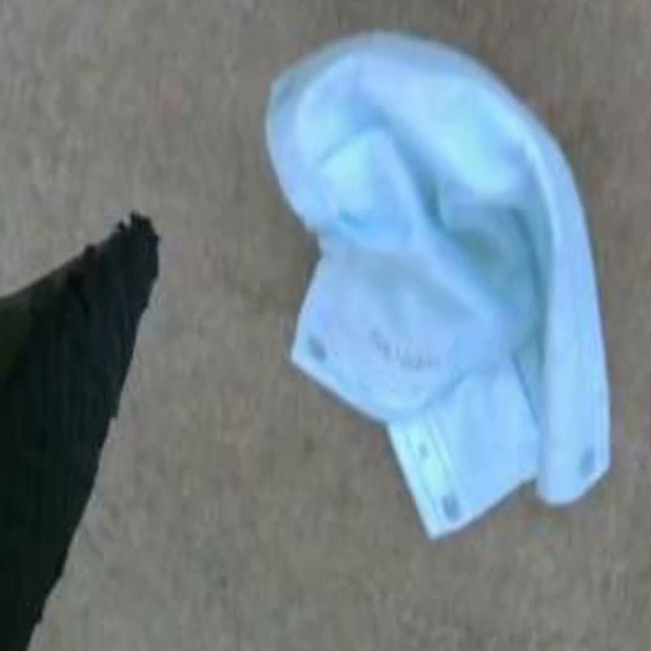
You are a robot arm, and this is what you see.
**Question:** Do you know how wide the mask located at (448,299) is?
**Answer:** 8.5 cm

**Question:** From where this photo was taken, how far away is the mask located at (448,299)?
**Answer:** 22.2 cm

